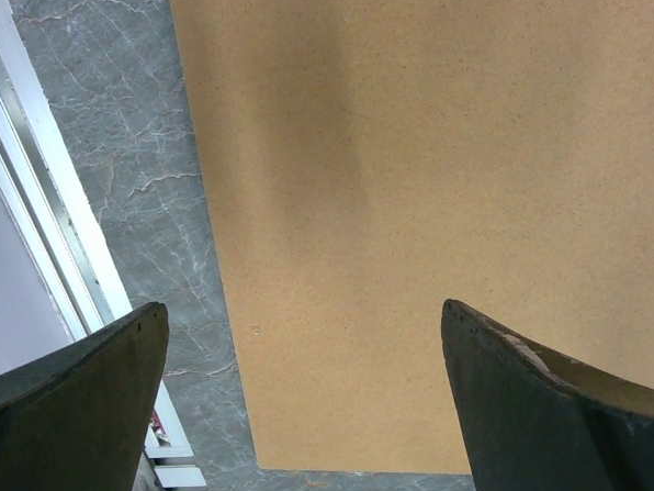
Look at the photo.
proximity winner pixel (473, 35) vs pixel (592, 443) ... pixel (592, 443)
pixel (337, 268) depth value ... 8in
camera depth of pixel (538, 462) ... 3in
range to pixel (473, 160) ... 7in
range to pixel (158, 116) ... 7in
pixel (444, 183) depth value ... 8in
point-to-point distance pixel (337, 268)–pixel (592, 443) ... 6in
